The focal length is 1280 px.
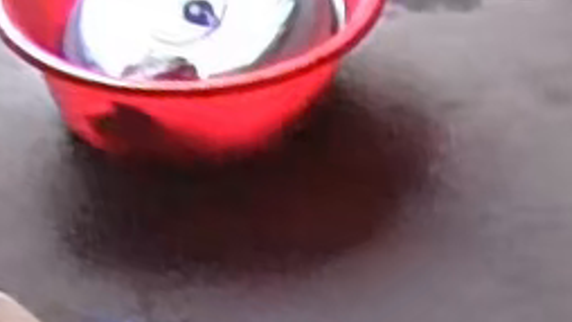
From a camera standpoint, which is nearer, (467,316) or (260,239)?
(467,316)

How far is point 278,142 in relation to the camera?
1501mm

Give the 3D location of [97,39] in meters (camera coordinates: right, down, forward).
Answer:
(-0.234, -0.151, 1.587)

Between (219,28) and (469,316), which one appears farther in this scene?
(219,28)

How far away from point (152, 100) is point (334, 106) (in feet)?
0.75

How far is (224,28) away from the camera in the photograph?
5.156 feet

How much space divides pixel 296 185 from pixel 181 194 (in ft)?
0.46

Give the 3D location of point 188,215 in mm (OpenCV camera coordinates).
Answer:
(-120, 66, 1566)

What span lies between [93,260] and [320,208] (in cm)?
28.7

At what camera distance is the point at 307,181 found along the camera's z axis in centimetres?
154.0

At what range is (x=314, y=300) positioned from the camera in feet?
4.63

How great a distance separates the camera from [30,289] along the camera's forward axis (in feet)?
5.00

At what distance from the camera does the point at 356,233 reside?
1592mm

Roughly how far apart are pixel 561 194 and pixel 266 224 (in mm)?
360

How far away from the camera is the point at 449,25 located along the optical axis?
1.70 m

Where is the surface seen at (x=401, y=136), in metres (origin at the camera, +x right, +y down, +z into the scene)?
(0.140, -0.030, 1.550)

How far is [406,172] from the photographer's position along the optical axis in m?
1.57

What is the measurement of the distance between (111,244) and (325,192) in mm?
269

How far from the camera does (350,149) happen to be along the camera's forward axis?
152.7 centimetres

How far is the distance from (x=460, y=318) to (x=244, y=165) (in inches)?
12.29
